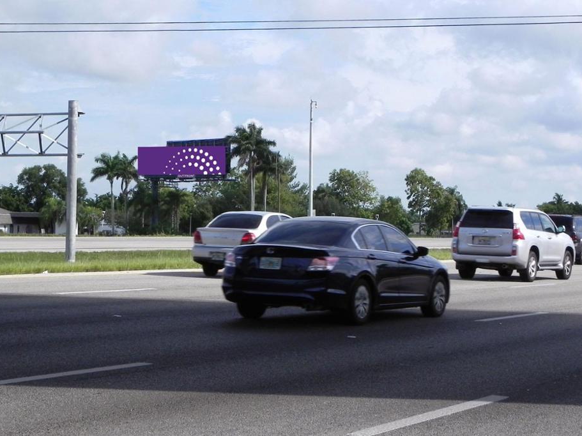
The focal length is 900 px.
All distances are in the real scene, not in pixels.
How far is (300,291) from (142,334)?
2.15m

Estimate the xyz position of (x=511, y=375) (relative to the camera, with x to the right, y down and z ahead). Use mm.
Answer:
(2232, 1592, 9112)

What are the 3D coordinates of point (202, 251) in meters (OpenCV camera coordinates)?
(-2.27, 0.87, 23.16)

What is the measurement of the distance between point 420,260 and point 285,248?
299 centimetres

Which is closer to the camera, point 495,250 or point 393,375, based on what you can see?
point 393,375

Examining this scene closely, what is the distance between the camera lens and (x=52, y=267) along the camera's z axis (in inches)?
951

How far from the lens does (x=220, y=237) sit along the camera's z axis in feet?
75.8

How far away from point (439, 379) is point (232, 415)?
2.61m

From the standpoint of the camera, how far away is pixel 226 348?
10.5 metres

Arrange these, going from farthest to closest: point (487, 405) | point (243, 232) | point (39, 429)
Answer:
point (243, 232)
point (487, 405)
point (39, 429)

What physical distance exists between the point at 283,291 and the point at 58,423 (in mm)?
5744

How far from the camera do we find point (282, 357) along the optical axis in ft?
32.6

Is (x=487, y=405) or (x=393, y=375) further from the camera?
(x=393, y=375)

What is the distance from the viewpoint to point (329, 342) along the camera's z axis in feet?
36.7

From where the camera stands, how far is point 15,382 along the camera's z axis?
8.08 m

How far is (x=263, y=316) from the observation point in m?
13.8

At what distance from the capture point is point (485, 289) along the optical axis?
20.8 m

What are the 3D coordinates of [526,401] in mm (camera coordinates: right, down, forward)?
(2049, 1594, 7819)

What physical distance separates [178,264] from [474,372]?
19.2 meters

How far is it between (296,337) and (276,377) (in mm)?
2936

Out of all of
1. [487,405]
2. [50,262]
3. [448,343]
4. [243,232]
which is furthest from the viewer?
[50,262]

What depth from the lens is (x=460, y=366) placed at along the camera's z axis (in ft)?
31.5
